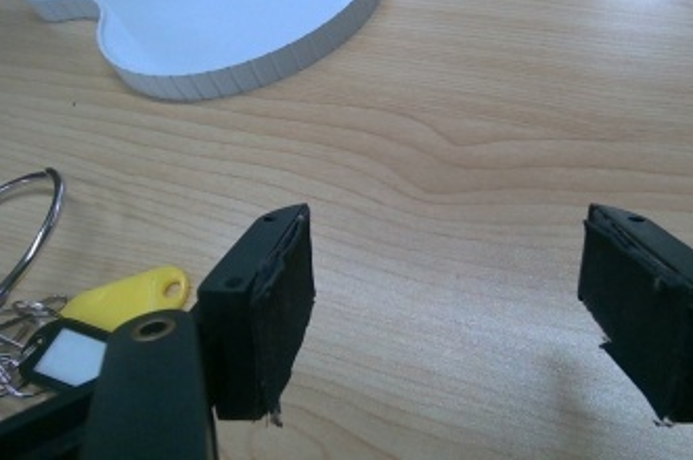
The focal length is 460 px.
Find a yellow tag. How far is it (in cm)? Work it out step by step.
Location: (153, 289)
Edge pixels: (74, 319), (187, 281)
Size in the image = sqrt((187 - 74)^2 + (319 - 281)^2) = 119 px
Real size: about 4.1 cm
Depth = focal length * real size / size in the image = 460 * 4.1 / 119 = 15.8 cm
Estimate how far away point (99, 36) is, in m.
0.25
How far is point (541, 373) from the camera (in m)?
0.13
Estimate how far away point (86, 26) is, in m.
0.29
